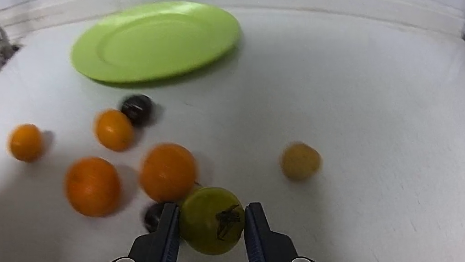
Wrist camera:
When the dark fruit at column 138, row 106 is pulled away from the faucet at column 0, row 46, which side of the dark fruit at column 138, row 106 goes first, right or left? Right
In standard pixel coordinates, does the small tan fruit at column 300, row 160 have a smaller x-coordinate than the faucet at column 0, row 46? No
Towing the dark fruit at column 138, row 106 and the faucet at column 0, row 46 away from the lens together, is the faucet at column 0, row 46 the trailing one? No
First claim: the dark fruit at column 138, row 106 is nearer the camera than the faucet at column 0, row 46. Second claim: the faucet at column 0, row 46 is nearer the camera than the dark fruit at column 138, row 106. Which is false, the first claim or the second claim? The second claim
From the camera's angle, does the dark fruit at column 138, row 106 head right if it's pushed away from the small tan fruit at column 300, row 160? No
